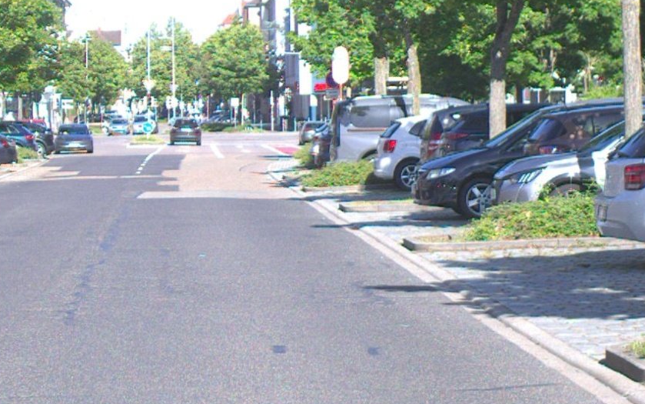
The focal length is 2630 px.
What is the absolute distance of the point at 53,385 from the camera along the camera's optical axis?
47.6ft

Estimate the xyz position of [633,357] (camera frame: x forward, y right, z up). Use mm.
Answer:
(15522, 1822, -902)

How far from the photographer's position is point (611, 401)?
13776mm

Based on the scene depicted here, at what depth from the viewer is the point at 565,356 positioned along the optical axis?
16.3m

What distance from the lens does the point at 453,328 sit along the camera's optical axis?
18.1m

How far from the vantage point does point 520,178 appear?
31.8 meters

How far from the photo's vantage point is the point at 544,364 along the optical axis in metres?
15.7

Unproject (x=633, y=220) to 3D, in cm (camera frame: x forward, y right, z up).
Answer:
(2455, 289, -17)

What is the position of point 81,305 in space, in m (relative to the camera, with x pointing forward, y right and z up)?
(20.19, -1.85, -0.79)

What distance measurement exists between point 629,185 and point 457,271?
6.92 feet

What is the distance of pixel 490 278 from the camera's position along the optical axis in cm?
2290

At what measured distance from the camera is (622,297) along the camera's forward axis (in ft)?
67.5

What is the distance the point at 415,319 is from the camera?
18.8 meters
